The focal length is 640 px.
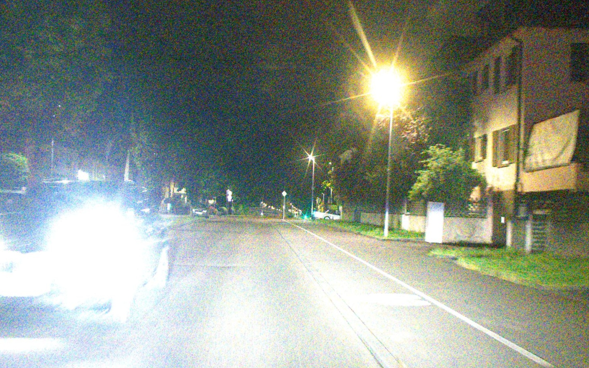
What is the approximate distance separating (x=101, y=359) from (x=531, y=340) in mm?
4657

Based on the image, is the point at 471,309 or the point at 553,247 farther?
the point at 553,247

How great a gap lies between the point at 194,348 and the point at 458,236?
21.5m

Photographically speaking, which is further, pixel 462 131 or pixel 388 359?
pixel 462 131

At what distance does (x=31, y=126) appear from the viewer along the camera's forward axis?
540 inches

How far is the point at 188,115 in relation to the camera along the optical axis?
5432 centimetres

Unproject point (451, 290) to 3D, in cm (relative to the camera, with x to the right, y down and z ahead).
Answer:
(275, 177, 1118)

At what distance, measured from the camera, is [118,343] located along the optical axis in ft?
22.3

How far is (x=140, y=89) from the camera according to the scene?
3366 centimetres

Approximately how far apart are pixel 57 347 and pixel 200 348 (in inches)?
58.8

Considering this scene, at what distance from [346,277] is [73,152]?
167 feet

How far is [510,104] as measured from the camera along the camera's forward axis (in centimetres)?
2517

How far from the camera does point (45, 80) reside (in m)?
13.7

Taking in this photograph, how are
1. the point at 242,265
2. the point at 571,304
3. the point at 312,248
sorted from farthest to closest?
1. the point at 312,248
2. the point at 242,265
3. the point at 571,304

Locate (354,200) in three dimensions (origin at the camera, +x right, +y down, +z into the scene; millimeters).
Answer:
(4748, 1256, 50609)

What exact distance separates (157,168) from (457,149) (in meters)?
15.0

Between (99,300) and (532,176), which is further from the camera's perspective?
(532,176)

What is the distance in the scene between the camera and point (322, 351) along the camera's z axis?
667cm

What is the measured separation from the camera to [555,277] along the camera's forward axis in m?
12.3

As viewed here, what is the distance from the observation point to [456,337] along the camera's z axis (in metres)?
7.31

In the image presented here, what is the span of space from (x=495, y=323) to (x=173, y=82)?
92.1ft

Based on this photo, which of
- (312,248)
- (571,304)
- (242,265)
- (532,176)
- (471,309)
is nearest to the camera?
(471,309)

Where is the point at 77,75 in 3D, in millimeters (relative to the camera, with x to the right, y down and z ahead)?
(-5233, -2489, 15375)
